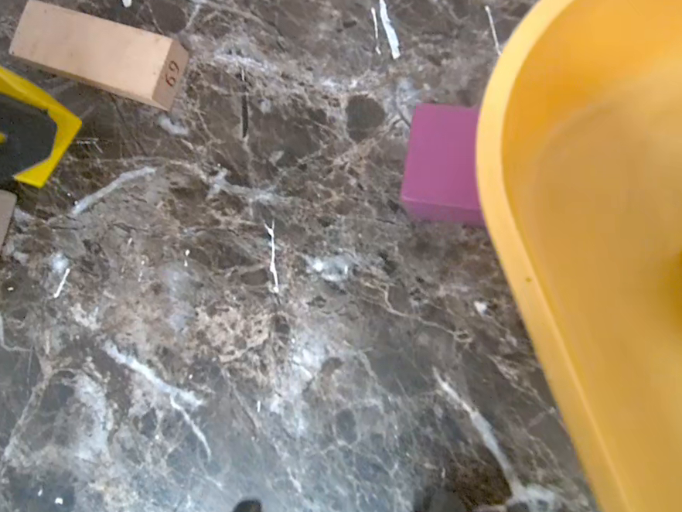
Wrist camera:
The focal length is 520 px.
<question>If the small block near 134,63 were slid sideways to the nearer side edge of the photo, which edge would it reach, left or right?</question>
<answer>left</answer>
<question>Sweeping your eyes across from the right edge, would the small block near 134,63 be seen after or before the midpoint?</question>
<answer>after</answer>
